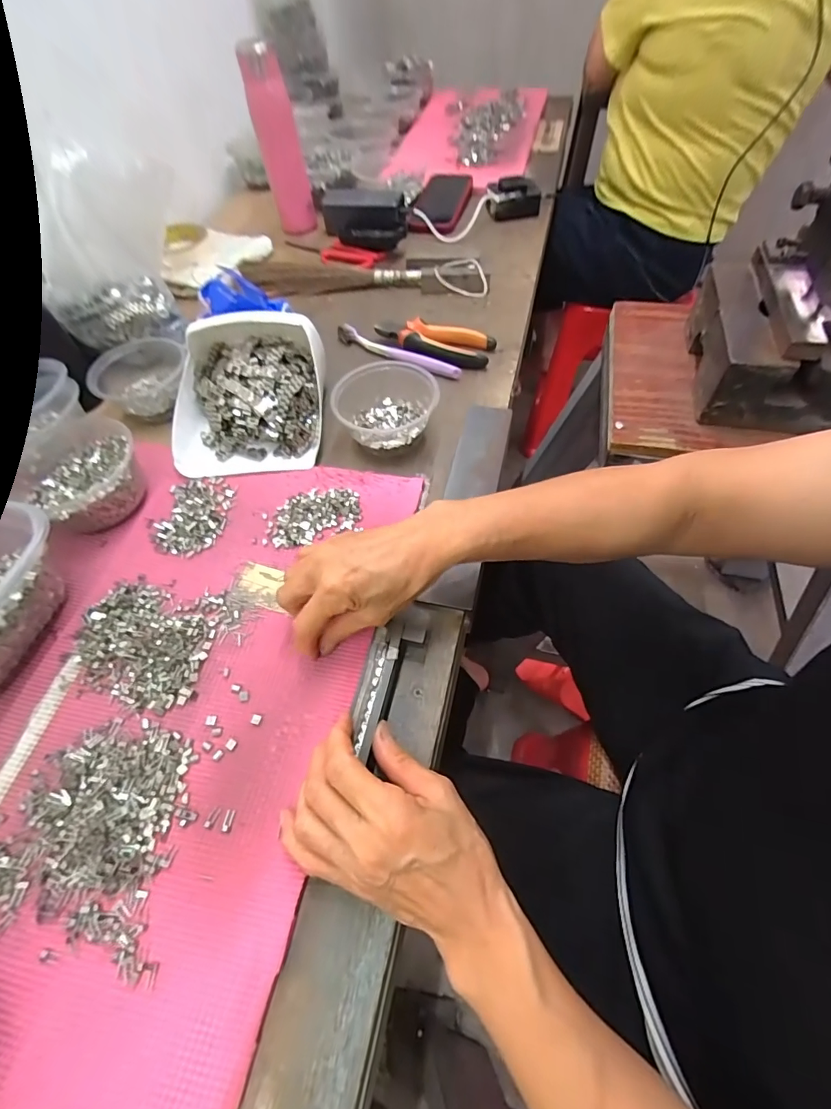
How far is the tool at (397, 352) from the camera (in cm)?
57.0
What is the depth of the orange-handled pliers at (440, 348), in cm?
57.0
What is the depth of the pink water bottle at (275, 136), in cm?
70.8
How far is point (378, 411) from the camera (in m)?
0.459
